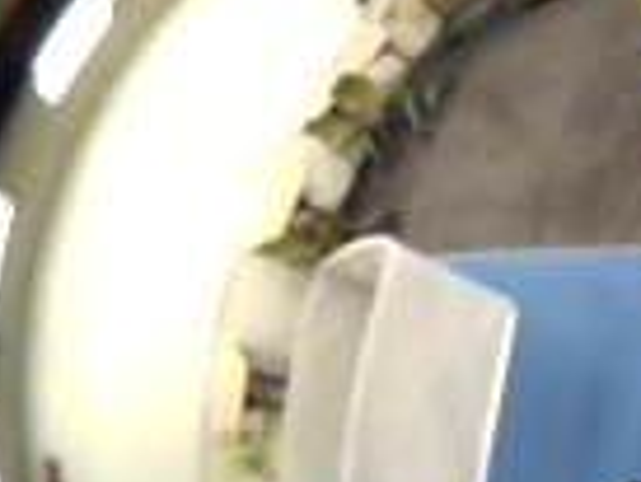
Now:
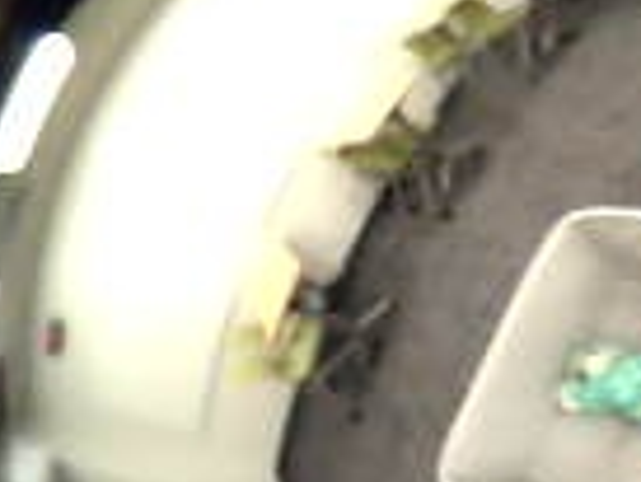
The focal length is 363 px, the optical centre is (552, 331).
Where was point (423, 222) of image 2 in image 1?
hidden
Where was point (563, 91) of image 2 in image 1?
[452, 139]
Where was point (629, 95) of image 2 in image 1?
[507, 127]
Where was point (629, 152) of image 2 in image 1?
[513, 180]
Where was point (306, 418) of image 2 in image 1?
out of view
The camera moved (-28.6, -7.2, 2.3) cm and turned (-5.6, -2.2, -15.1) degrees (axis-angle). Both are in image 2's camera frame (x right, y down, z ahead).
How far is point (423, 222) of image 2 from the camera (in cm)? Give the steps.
In image 1: hidden, so can't triangulate
Depth by eye: about 242.8 cm
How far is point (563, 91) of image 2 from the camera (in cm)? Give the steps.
In image 1: (452, 139)
Lens distortion: too large to triangulate
Depth by eye: about 216.3 cm
